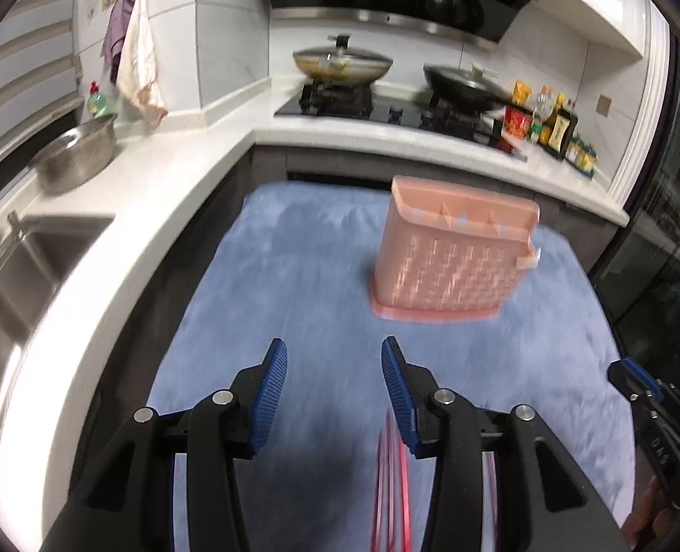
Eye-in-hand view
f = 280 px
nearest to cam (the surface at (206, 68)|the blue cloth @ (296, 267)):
The blue cloth @ (296, 267)
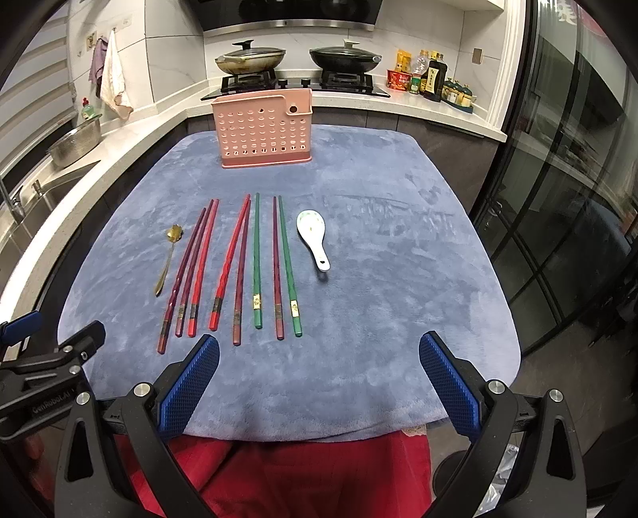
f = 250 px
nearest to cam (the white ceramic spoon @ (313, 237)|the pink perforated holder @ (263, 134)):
The white ceramic spoon
